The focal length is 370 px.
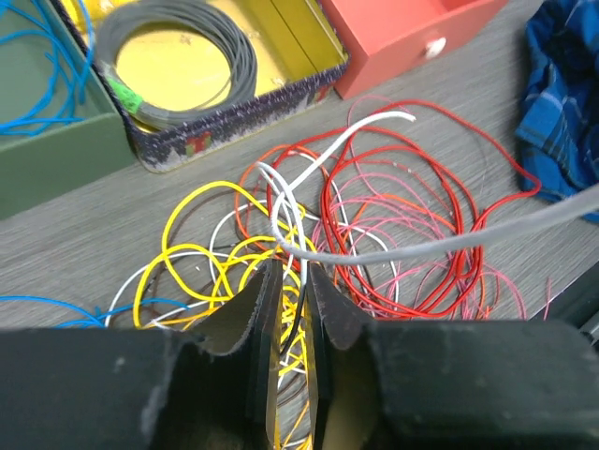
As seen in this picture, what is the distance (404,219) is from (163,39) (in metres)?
0.245

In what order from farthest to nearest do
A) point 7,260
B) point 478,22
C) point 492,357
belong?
1. point 478,22
2. point 7,260
3. point 492,357

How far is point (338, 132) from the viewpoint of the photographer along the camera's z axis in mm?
316

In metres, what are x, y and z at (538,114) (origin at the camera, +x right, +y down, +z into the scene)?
(0.229, -0.107, 0.349)

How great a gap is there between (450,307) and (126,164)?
264 mm

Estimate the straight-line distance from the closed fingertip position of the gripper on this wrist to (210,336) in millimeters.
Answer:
77

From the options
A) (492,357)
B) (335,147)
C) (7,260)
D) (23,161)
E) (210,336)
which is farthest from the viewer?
(335,147)

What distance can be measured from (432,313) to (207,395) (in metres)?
0.264

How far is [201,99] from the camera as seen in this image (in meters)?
0.284

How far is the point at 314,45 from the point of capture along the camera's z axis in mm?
306

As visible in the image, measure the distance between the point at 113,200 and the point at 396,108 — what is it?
0.253 meters

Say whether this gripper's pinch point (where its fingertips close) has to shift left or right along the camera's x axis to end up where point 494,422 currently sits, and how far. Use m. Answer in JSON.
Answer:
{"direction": "right", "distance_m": 0.019}

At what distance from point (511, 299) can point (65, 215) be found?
1.170ft

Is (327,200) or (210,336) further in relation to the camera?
(327,200)

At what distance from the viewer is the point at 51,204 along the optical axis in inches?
9.47

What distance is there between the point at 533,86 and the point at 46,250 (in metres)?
0.454

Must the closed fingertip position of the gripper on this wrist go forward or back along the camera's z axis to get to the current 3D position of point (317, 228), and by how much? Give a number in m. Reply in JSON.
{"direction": "forward", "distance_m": 0.133}

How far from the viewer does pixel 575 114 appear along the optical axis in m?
0.380

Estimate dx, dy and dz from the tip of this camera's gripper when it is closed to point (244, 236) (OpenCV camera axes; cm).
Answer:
(-3.6, -1.1, 11.4)

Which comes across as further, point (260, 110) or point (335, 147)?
point (335, 147)

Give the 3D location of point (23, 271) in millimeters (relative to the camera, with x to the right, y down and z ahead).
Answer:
(-172, 28, 226)

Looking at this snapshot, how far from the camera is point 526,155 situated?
354 mm

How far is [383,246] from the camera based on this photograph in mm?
296

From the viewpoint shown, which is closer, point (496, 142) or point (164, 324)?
point (164, 324)

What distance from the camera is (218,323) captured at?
8.3cm

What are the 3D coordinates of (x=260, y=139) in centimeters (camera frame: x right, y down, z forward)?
(-3.2, -7.0, 29.5)

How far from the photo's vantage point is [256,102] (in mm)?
246
